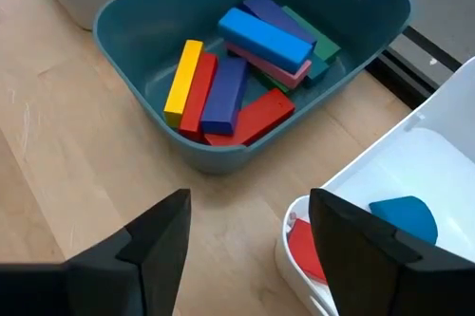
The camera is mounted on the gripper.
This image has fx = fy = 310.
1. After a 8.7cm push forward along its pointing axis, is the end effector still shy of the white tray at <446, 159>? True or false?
true
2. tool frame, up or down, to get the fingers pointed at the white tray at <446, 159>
down
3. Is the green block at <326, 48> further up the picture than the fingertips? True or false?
true
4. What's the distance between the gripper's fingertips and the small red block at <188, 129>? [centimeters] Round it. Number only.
13
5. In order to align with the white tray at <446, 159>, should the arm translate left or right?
right
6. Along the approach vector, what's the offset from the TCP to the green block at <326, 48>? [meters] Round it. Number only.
0.19
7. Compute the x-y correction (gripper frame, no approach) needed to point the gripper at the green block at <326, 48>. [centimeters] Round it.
right by 8, up by 4
